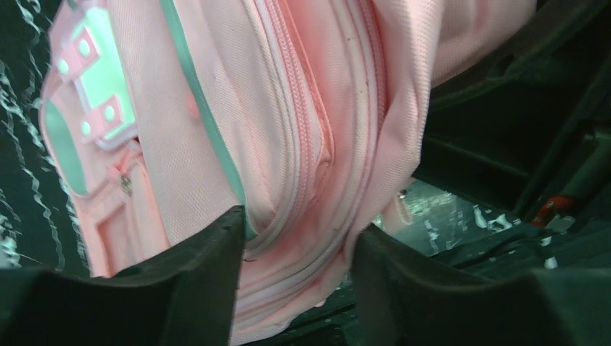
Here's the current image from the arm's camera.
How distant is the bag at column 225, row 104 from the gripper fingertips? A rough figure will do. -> 6 cm
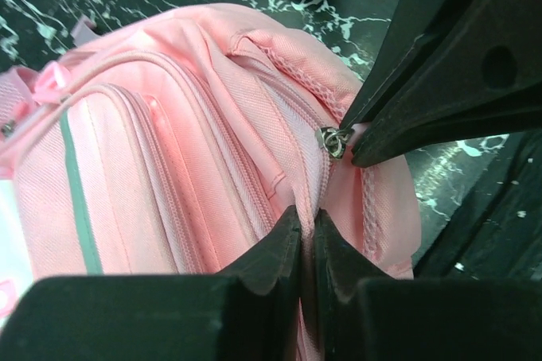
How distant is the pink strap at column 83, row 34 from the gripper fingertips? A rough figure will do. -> 35 cm
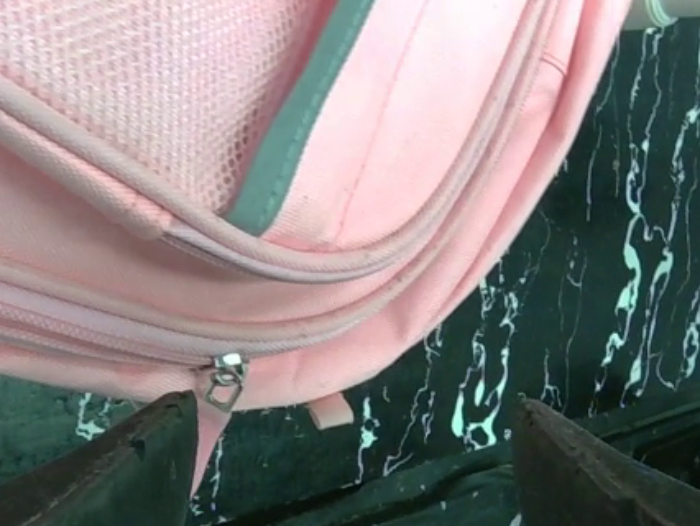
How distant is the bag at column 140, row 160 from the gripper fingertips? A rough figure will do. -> 6 cm
